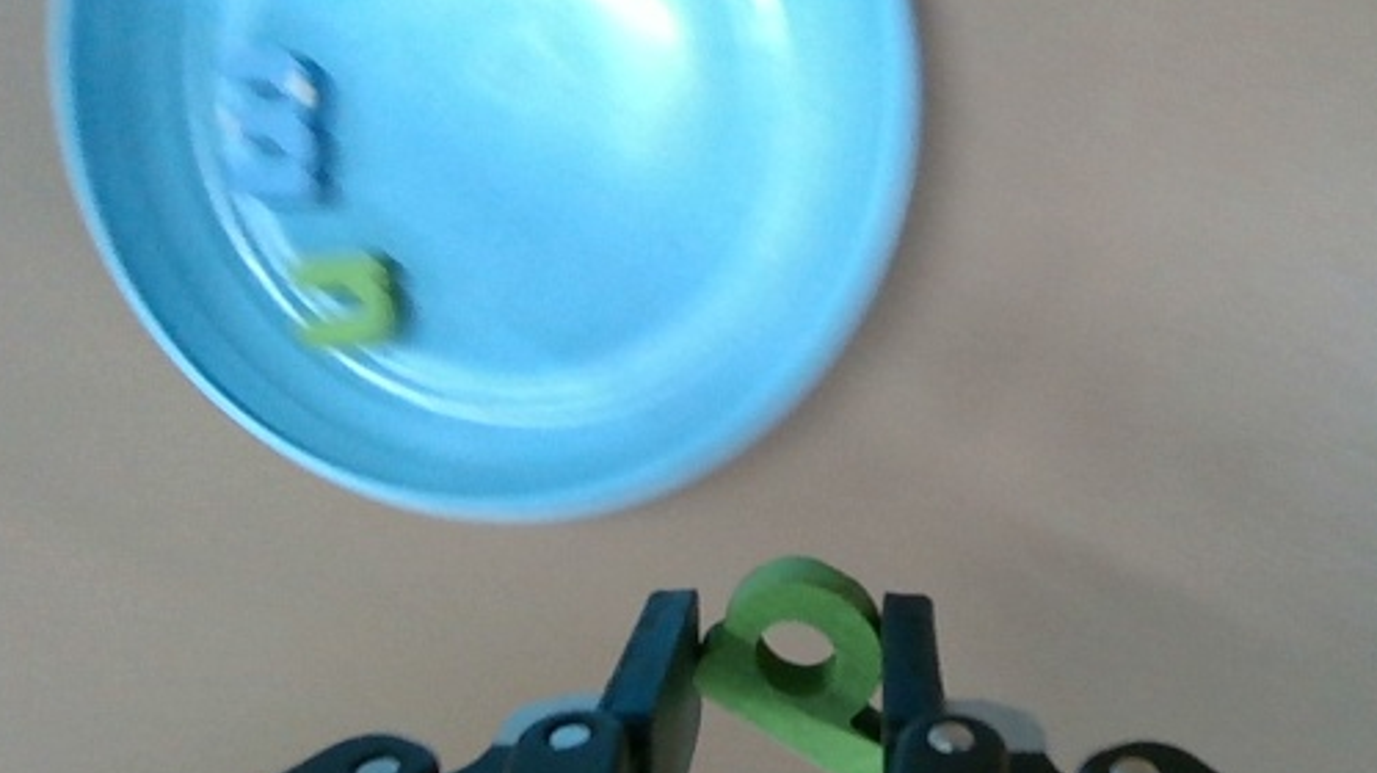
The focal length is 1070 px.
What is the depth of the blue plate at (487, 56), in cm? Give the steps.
Real span ≈ 19.9 cm
Edge pixels: (56, 69), (914, 69)
Apparent span = 914 − 56 = 858 px
Depth = focal length × real span ÷ apparent span = 1070 × 19.9 ÷ 858 = 24.8 cm
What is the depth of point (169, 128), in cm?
26.1
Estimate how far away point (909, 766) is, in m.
0.113
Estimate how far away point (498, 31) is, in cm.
26.0
